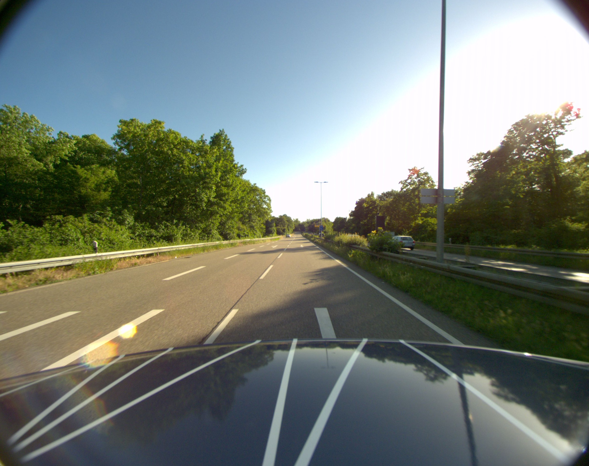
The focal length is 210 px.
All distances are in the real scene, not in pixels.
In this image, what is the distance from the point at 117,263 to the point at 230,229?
25.7 meters

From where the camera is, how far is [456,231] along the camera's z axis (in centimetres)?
2313

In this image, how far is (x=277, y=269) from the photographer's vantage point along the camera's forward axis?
9.74 meters

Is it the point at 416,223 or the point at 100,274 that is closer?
the point at 100,274

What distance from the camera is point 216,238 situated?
2370cm

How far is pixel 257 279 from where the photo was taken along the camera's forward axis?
24.9ft

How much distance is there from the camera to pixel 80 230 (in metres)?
11.1

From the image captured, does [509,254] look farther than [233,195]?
No

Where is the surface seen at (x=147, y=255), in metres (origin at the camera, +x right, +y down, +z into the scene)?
(-8.58, 1.19, 11.98)

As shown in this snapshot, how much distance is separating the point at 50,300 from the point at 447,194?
11.4 m

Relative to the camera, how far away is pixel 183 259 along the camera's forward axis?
47.3ft

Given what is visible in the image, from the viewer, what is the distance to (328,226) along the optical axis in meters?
35.2

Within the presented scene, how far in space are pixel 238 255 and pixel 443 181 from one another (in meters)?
14.1

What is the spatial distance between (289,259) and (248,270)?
393cm

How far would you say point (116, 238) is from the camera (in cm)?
1314

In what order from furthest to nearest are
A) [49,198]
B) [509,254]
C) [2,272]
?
[49,198] → [509,254] → [2,272]

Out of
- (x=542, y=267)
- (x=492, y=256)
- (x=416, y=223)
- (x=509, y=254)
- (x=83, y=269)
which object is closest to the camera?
(x=83, y=269)

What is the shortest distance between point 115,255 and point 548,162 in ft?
135

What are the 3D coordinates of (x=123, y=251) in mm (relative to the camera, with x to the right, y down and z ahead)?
(-9546, 905, 11433)

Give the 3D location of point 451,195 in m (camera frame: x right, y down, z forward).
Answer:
(4.37, -1.11, 5.81)

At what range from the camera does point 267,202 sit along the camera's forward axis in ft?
158

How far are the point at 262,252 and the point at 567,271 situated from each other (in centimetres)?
1805

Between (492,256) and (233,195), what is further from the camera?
(233,195)
